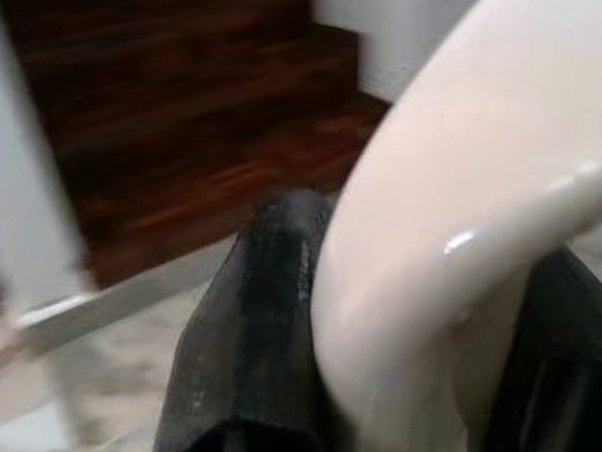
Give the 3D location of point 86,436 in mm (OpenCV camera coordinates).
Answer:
(-365, 360, 950)

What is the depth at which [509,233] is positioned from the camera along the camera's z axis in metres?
0.06

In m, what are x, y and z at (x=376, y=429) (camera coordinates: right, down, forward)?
(0.008, 0.022, 0.060)

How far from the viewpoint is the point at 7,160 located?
931 millimetres

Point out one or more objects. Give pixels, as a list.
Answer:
- curved white dustpan handle (489, 180)

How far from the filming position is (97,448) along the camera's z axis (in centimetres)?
92.8

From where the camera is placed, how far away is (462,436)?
6.5 cm

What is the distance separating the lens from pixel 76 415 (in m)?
0.99

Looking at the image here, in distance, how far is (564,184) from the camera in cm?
5.9

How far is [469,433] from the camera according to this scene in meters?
0.07

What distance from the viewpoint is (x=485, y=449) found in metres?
0.07
